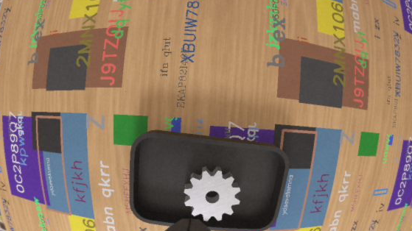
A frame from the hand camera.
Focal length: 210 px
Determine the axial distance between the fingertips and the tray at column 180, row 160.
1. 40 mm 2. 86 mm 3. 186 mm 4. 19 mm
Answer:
2
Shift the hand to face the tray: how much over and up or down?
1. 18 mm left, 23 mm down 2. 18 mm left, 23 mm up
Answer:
2
